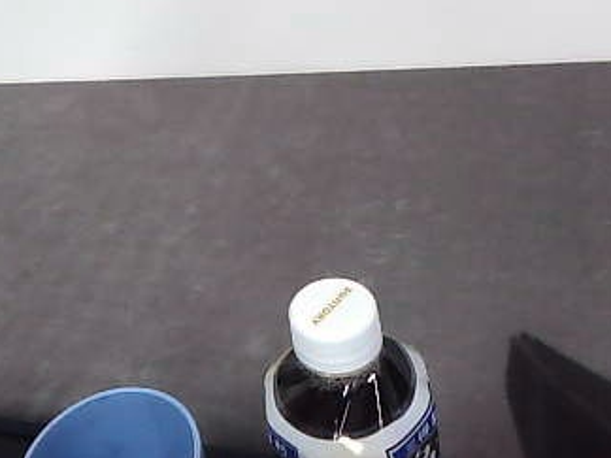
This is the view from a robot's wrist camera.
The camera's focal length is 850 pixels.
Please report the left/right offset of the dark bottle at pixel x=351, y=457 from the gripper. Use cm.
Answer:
right: 4.5cm
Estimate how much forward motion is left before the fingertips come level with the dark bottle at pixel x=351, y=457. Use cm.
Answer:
around 12.7cm
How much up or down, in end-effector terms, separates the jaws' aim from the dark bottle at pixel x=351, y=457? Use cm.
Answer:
down: 12.5cm
